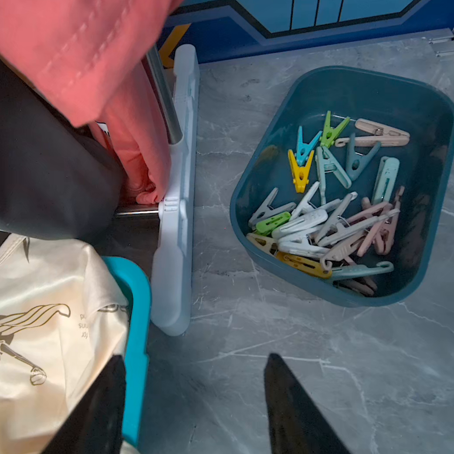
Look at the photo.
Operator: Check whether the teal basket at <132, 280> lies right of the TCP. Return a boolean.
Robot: False
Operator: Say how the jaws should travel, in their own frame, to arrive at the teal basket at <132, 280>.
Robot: Left: 4.9 cm; down: 6.1 cm; forward: 11.2 cm
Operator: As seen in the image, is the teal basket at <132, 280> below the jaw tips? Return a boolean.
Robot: False
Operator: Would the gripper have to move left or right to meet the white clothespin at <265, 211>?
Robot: right
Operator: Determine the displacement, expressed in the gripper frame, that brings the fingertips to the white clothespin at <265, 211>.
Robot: Right: 7.7 cm; down: 6.7 cm; forward: 22.8 cm
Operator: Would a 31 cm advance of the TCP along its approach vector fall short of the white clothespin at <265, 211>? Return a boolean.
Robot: False
